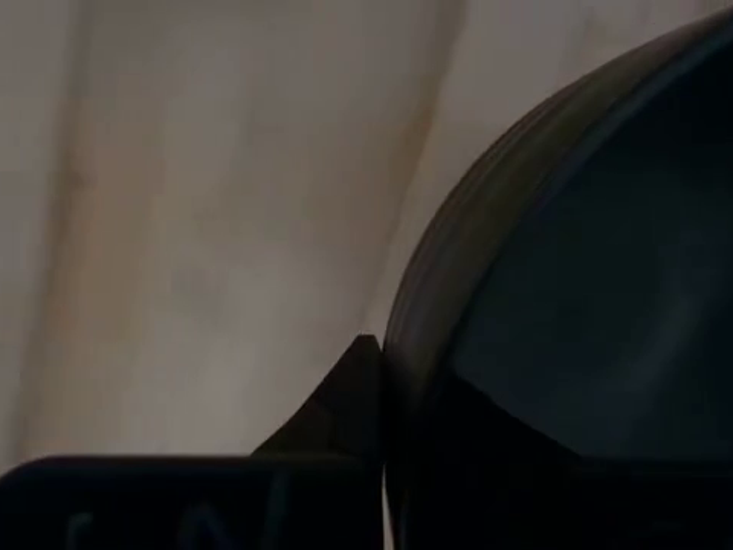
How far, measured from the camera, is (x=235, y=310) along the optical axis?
0.217 meters

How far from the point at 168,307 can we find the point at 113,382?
4.3 centimetres

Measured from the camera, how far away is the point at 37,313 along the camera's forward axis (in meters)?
0.199

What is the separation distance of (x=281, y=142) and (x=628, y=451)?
163mm

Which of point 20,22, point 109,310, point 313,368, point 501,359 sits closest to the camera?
point 501,359

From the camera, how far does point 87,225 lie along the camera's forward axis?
0.195 meters

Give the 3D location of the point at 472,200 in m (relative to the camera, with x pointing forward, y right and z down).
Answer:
(0.092, 0.019, -0.013)

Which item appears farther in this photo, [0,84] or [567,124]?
[0,84]

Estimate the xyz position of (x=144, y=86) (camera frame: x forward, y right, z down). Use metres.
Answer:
(0.186, -0.086, -0.073)

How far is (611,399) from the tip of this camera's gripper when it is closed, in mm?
74

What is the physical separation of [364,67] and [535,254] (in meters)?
0.117

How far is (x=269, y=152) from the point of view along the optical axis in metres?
0.203

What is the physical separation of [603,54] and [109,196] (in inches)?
8.71

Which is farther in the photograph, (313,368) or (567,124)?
(313,368)

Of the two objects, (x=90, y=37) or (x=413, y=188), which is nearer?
(x=90, y=37)

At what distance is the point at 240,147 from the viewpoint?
0.200m

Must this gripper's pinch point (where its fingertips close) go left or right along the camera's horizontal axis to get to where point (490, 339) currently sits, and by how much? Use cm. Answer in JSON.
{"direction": "right", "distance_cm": 2.8}

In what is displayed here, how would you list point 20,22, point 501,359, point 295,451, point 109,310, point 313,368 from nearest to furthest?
point 295,451
point 501,359
point 20,22
point 109,310
point 313,368

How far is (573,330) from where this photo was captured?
0.137 m

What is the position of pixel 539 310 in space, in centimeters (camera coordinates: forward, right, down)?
(13.3, 4.6, 1.0)

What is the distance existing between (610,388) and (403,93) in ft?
0.452

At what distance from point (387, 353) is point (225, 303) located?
137mm

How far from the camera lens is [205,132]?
0.641 feet

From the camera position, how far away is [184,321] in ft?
0.700

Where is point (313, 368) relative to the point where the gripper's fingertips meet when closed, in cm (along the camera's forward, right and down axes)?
(12.3, -3.0, 2.4)

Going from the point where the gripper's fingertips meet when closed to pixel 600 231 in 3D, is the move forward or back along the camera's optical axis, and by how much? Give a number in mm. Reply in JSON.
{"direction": "forward", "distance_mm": 22}

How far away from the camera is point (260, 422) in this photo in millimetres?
234
